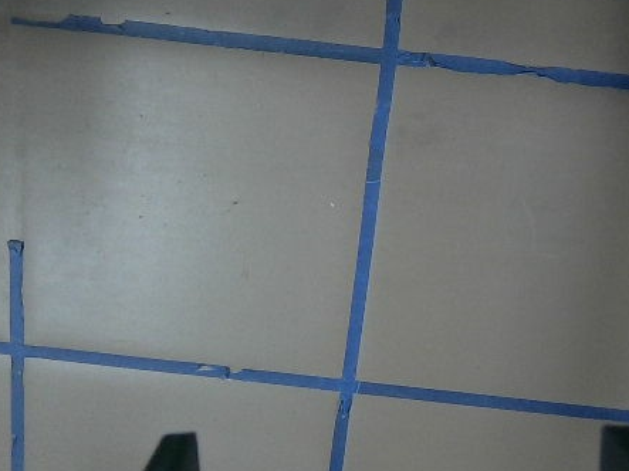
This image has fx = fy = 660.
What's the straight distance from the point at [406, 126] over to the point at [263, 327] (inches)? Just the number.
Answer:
7.0
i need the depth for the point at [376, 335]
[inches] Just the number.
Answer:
19.0
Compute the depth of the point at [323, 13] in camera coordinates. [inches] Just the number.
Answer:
16.7
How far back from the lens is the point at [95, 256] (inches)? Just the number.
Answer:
19.0
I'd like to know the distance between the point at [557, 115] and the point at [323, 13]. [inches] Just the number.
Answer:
6.7
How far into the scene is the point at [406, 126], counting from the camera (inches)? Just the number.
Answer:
17.3
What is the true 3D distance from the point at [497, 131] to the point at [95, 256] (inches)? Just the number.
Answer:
11.7
